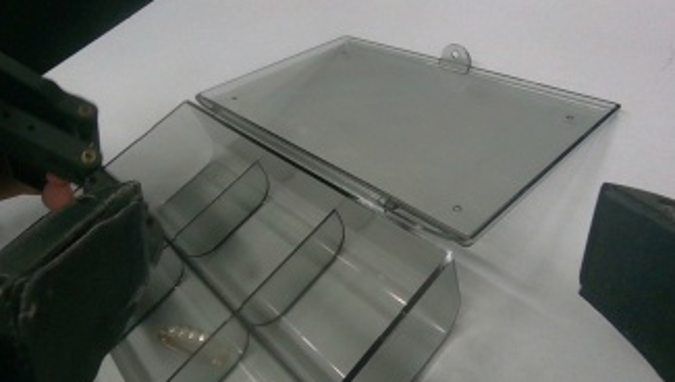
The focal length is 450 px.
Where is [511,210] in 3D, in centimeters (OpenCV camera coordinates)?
(7.6, 0.8, 20.0)

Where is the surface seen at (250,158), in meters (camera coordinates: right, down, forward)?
(-0.048, -0.018, 0.247)

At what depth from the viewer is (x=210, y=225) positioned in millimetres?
248

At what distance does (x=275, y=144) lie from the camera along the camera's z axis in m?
0.20

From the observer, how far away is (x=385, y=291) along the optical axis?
19.3 cm

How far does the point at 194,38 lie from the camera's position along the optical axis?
40.7cm

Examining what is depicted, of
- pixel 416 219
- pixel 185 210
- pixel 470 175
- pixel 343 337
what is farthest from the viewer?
pixel 185 210

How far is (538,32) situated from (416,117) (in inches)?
3.68

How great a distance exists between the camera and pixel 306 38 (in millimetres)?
346

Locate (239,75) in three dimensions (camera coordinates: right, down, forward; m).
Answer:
(-0.075, -0.089, 0.342)

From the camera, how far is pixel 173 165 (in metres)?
0.27

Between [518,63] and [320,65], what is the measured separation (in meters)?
0.13

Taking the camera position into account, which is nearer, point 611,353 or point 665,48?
point 611,353

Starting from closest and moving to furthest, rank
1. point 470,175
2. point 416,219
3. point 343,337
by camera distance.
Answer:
point 416,219
point 343,337
point 470,175

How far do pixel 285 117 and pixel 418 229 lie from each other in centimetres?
15.9

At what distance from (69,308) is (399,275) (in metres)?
0.15

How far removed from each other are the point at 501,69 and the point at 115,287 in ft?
0.79

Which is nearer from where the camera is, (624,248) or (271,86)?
(624,248)

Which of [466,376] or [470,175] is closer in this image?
[466,376]

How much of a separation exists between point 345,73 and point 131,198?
23.8 centimetres

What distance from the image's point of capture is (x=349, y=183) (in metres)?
0.17

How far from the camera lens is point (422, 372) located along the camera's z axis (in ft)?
0.55

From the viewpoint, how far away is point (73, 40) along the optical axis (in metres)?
0.62
